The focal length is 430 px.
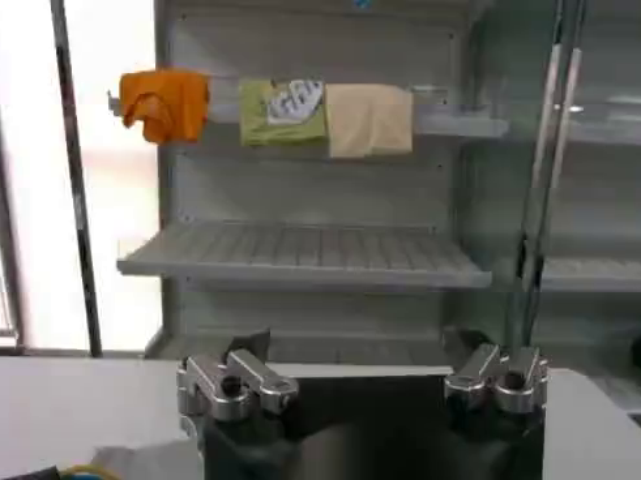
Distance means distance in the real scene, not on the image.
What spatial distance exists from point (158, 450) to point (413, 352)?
3.604ft

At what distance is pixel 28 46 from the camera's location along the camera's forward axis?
1514mm

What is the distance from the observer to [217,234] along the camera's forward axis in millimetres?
1272

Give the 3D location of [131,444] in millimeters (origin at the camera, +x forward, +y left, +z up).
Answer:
(381, 164, -178)

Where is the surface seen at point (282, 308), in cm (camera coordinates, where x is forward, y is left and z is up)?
(143.3, 12.2, -22.5)

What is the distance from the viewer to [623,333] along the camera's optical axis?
4.629ft

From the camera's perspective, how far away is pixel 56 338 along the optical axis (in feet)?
5.86

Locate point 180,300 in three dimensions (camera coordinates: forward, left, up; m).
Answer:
(1.441, 0.455, -0.199)

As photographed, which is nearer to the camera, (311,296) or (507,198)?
(507,198)

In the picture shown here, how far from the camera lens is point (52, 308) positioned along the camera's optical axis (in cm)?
174.8

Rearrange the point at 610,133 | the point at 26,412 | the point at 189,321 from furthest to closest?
the point at 189,321 → the point at 610,133 → the point at 26,412

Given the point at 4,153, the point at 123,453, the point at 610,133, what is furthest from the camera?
the point at 4,153

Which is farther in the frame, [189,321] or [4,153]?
[4,153]

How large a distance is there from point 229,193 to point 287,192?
184 mm

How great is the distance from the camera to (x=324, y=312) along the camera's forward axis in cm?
143.0

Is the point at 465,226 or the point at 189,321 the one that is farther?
the point at 189,321

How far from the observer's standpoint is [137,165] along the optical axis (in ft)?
5.13

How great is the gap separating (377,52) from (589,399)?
1.12 meters

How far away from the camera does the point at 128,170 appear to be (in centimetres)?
157.4

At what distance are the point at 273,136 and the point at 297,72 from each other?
0.46 meters

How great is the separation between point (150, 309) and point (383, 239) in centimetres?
97.7

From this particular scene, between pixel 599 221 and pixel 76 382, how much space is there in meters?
1.49

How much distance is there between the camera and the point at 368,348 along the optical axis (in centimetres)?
138.8
